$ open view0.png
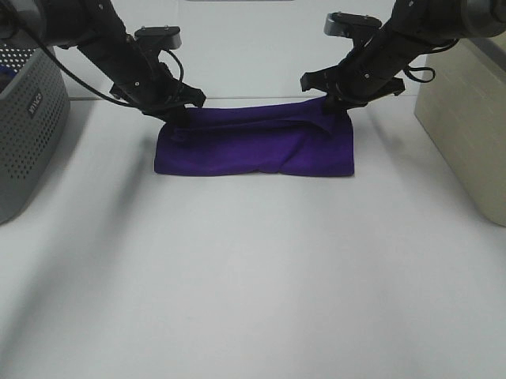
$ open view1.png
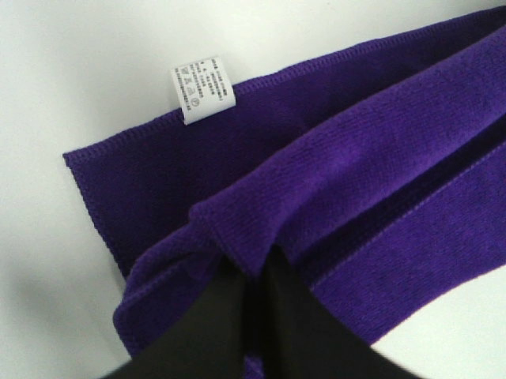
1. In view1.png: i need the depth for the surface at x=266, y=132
19.3 cm
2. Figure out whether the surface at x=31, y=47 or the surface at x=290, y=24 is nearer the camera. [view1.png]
the surface at x=31, y=47
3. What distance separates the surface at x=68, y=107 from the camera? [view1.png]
17.1 cm
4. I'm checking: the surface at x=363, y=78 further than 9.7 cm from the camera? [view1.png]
yes
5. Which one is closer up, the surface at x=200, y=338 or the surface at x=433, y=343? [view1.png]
the surface at x=200, y=338
